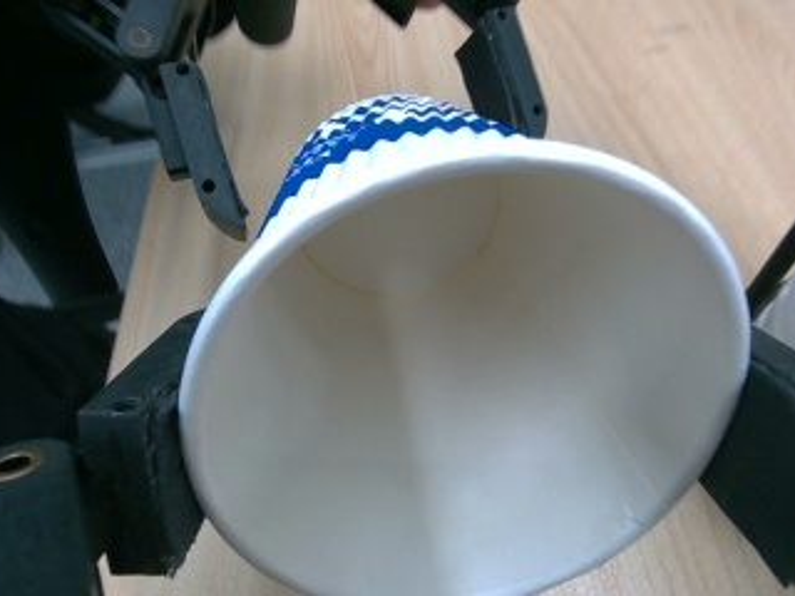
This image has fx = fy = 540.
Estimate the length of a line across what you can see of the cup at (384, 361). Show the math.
Physical span ≈ 7.0 cm
Endpoints: (187, 361), (746, 361)
Apparent span = 746 - 187 = 559 px
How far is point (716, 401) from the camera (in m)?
0.073
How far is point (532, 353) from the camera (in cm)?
9.8
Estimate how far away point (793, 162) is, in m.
0.257
